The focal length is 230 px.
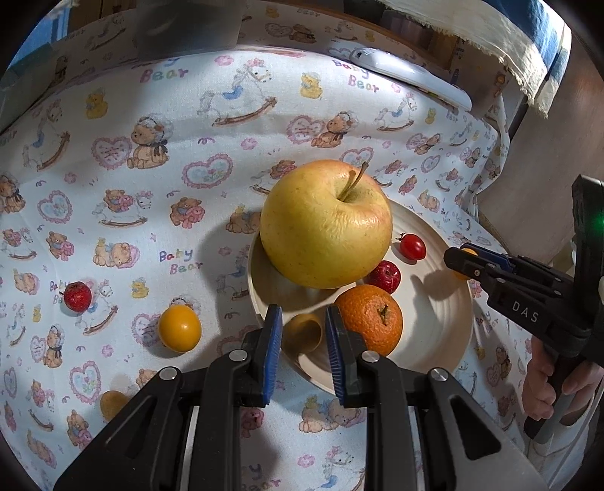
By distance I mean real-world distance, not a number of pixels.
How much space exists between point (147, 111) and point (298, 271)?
0.13 meters

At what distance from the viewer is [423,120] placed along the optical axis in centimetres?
17.3

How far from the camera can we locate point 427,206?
30.8 cm

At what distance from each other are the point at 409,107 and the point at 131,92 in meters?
0.21

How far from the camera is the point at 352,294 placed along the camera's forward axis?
137 mm

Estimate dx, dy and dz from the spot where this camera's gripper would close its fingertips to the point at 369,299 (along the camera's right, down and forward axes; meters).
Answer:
(0.041, -0.007, 0.001)

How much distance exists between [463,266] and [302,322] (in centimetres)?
14.0

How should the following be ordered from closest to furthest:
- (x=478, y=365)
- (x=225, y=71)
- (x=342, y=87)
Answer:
1. (x=225, y=71)
2. (x=342, y=87)
3. (x=478, y=365)

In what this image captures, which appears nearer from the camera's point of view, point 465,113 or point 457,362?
point 457,362

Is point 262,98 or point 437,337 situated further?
point 437,337

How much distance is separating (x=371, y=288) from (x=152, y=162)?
162 mm

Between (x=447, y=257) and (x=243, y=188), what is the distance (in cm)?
18.2

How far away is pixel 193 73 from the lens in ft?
0.29

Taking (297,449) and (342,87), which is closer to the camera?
(297,449)

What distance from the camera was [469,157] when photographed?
257mm

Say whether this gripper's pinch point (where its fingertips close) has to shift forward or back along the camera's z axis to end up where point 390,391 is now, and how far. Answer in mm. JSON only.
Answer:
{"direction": "back", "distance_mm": 75}

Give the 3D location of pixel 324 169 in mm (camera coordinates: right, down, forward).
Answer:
(15, -52, 140)

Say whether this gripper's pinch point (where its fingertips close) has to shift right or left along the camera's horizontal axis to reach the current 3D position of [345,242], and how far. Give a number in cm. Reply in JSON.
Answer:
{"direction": "right", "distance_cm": 2.5}

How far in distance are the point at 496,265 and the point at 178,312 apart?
22.3 cm

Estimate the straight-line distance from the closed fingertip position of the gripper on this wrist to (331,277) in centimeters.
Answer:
2.7

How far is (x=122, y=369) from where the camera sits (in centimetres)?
10.9

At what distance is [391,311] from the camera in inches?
5.07

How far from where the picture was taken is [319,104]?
0.13m

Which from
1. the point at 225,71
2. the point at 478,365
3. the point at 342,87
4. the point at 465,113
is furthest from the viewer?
the point at 465,113

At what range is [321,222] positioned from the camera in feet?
0.40

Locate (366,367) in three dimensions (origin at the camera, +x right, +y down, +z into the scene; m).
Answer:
(0.022, 0.039, 0.069)

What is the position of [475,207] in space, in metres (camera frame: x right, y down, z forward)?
(0.344, -0.088, 0.354)
